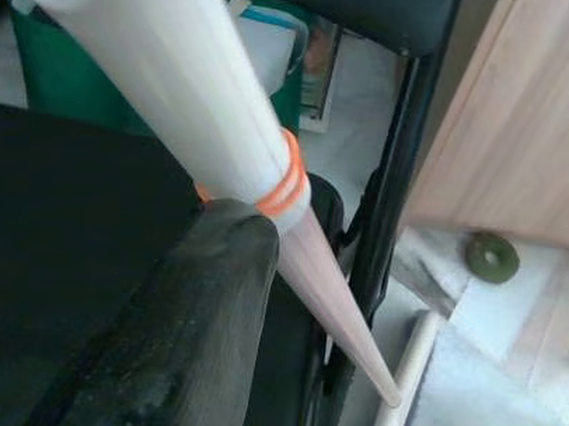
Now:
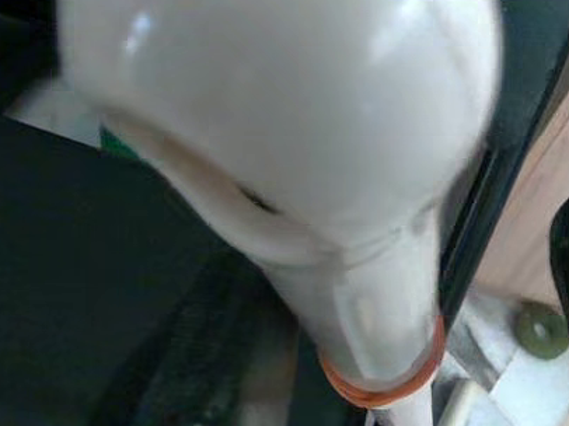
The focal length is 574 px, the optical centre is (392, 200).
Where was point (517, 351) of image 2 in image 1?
[471, 278]
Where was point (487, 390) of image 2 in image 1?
[445, 317]
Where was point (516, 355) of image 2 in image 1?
[470, 282]
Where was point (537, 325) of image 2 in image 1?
[488, 253]
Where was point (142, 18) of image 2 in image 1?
out of view
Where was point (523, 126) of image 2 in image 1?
[438, 32]
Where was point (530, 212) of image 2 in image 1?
[468, 142]
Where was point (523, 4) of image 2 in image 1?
out of view
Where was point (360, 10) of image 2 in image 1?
out of view
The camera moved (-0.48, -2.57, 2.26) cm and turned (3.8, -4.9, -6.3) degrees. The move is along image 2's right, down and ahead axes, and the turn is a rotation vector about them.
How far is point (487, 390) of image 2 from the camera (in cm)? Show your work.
Match in image 1: (445, 317)
Lens distortion: small
Corrected for the turn = (445, 317) rotated by (-3.8, 4.9, 6.3) degrees = (480, 367)
Shift in y = 367 - 390 = -23 px
Pixels from centre = 367 - 200 = 167 px
Depth = (focal length * move down - pixels from centre * move ahead) / shift = (574 * (-2.57) - 167 * 2.26) / (-23) = (-1475.18 - 377.42) / (-23) = -1852.6 / (-23) = 80.5 cm
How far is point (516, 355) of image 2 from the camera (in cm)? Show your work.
Match in image 1: (470, 282)
Lens distortion: small
Corrected for the turn = (470, 282) rotated by (-3.8, 4.9, 6.3) degrees = (510, 334)
Shift in y = 334 - 355 = -21 px
Pixels from centre = 334 - 200 = 134 px
Depth = (focal length * move down - pixels from centre * move ahead) / shift = (574 * (-2.57) - 134 * 2.26) / (-21) = (-1475.18 - 302.84) / (-21) = -1778.02 / (-21) = 84.7 cm
